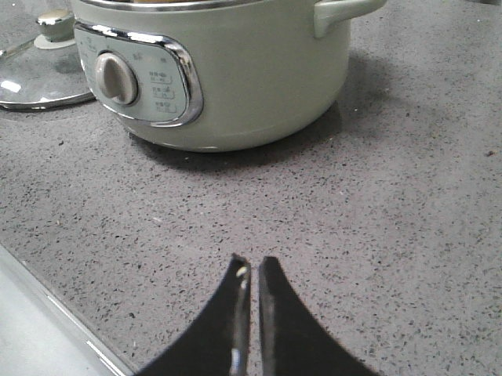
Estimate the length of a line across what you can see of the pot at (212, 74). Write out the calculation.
Physical size: about 21.3 cm
Edges: (86, 75), (345, 75)
Apparent size = 345 - 86 = 259 px
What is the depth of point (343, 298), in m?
0.23
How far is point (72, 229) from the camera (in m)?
0.29
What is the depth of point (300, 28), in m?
0.27
